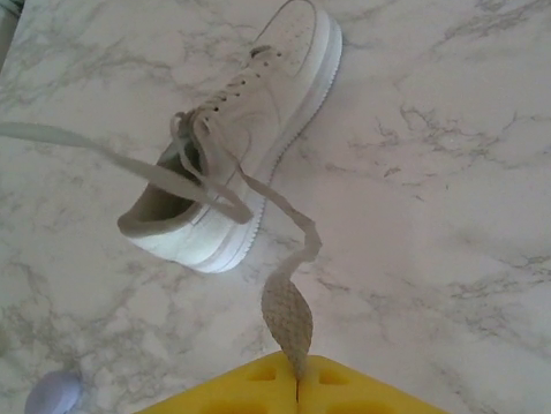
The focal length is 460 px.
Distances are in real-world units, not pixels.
the point at x=65, y=368 to the point at x=95, y=205 dist: 18.6cm
dist the point at x=323, y=126 to the point at x=288, y=43: 8.3cm
the point at x=493, y=337 depth value: 31.0cm
depth margin the point at x=95, y=205 over the point at x=332, y=17: 9.0cm
the point at x=299, y=145 range from camera: 43.9cm
the point at x=323, y=126 vs the point at x=65, y=368 closest: the point at x=323, y=126
the point at x=288, y=43 observed depth: 39.9cm
